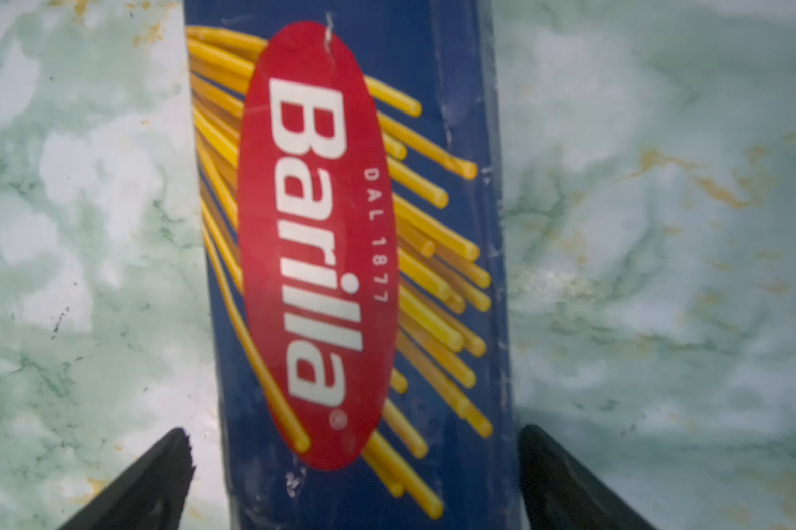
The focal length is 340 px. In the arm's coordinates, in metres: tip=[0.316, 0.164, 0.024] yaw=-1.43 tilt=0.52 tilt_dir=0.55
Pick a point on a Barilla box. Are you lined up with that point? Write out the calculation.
Barilla box: pixel (341, 48)
Where the gripper would land: (349, 444)
Error right in the picture ≈ 0.005 m, ignoring height (the point only appears left of the landing spot because of the viewpoint)
Error up in the picture ≈ 0.089 m
Picture right, in the arm's axes = (cos(yaw), sin(yaw)) = (cos(-1.43), sin(-1.43)) = (0.140, -0.990)
Picture up, in the arm's axes = (-sin(yaw), cos(yaw)) = (0.990, 0.140)
Move = error right × picture right + error up × picture up = 0.005 × (0.140, -0.990) + 0.089 × (0.990, 0.140) = (0.089, 0.008) m
Goal = tip + move = (0.316, 0.164) + (0.089, 0.008) = (0.405, 0.172) m
Distance to move = √(0.089² + 0.008²) = 0.089 m
Lined up (within 0.02 m)? 0.089 ≥ 0.02, so no
